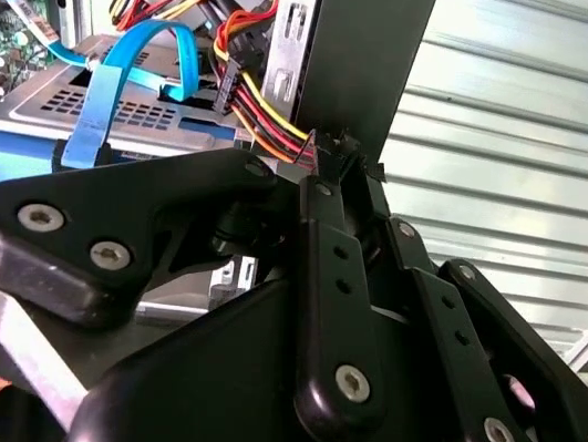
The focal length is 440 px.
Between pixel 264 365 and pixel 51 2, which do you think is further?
pixel 51 2

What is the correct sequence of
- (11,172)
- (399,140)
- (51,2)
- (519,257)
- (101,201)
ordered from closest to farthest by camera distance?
(101,201)
(11,172)
(51,2)
(399,140)
(519,257)

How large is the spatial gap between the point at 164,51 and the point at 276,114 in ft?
0.597

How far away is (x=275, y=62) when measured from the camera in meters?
0.151

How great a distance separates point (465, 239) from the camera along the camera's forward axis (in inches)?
16.75

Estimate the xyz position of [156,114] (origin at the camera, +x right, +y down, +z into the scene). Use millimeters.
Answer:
(-70, -54, 223)

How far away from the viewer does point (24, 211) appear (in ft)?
0.228

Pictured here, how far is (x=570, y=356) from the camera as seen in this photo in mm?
544

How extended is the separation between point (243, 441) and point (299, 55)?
0.125 meters

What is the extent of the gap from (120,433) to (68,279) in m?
0.024

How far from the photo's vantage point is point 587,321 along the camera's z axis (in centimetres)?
50.7

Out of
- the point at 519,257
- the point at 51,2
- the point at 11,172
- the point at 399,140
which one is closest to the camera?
the point at 11,172

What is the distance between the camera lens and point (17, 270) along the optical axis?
65mm

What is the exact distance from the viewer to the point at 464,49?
12.25 inches

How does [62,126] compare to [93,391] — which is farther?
[62,126]

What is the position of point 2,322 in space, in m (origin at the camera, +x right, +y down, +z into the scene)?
(-0.046, 0.016, 0.071)

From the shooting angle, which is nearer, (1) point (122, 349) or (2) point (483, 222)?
(1) point (122, 349)

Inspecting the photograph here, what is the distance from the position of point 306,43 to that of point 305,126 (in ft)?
0.096

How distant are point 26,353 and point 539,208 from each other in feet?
1.422

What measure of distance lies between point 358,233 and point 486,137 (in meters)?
0.274

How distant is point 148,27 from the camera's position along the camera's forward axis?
0.147 meters

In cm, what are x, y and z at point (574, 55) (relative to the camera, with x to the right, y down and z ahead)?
(21.1, -12.4, 31.4)

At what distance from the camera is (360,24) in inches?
5.46
